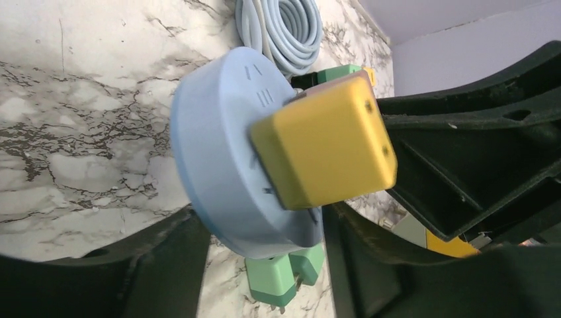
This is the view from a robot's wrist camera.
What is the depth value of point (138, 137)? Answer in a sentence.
The camera sees point (138, 137) at a depth of 0.206 m.
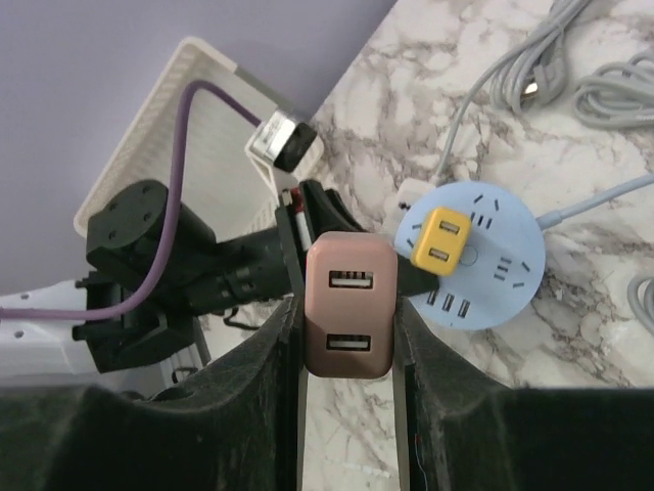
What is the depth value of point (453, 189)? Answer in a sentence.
The camera sees point (453, 189) at a depth of 0.316 m.
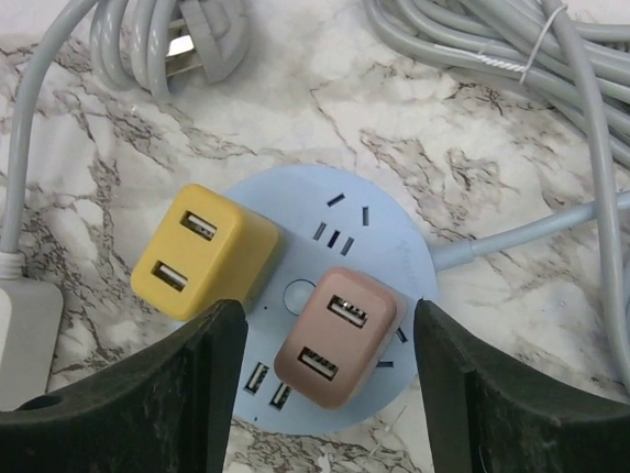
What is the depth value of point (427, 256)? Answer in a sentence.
The camera sees point (427, 256) at a depth of 0.186 m.
